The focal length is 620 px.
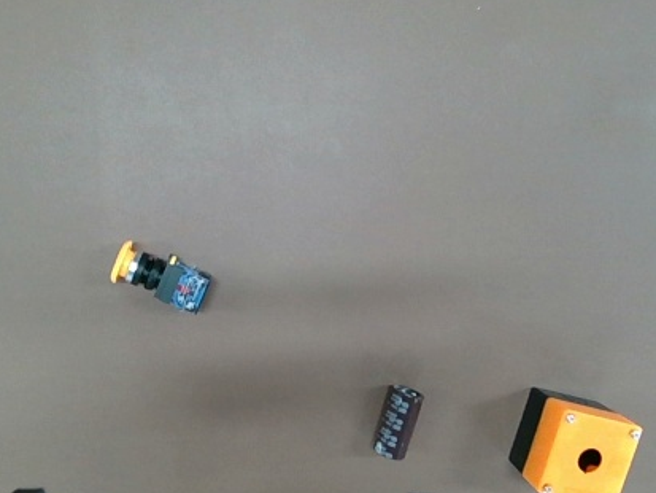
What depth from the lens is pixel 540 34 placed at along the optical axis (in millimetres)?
551

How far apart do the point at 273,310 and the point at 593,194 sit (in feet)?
0.990

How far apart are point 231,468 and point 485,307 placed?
0.276m

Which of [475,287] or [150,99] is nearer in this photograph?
[150,99]

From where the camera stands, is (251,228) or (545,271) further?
(545,271)

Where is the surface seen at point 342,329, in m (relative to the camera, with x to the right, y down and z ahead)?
(0.012, 0.075, 0.554)

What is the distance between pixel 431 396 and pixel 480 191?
191 mm

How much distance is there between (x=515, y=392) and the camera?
58.0 centimetres

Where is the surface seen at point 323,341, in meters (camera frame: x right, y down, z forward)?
(-0.005, 0.086, 0.553)

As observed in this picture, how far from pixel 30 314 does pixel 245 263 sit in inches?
7.70

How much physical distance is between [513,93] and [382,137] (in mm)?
120

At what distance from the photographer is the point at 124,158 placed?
51.8 centimetres

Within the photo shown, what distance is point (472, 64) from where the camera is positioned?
0.547 metres

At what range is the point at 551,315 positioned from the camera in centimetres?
57.7

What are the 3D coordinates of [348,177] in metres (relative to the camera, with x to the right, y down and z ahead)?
(0.017, -0.059, 0.543)

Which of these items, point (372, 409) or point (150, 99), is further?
point (372, 409)

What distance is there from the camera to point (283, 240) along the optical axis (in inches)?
21.30

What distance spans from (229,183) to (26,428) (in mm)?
290

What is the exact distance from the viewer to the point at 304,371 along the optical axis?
21.82 inches

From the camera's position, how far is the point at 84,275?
1.715 feet

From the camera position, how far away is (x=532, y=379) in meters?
0.580
